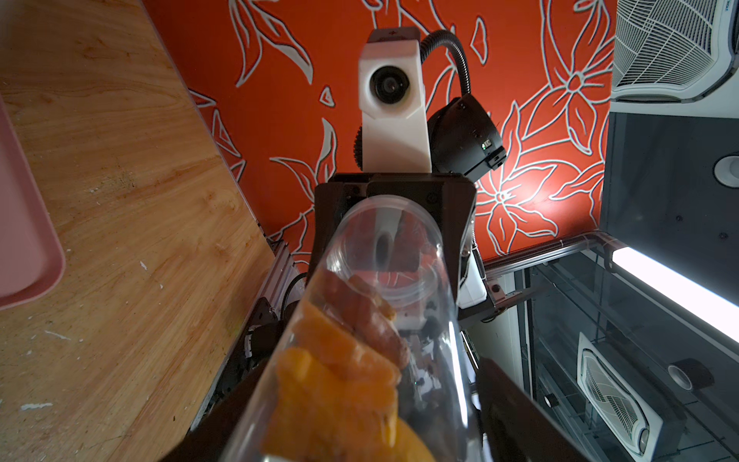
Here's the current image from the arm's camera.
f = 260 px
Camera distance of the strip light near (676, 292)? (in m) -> Roughly 0.555 m.
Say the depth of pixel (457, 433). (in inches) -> About 2.8 in from the camera.
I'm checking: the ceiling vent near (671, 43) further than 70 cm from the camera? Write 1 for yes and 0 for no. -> 1
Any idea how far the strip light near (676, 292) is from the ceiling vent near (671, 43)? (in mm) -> Around 1616 mm, point to point.
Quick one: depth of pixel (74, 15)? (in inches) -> 13.1 in, roughly.
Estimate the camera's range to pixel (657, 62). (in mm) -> 1453 mm or so.
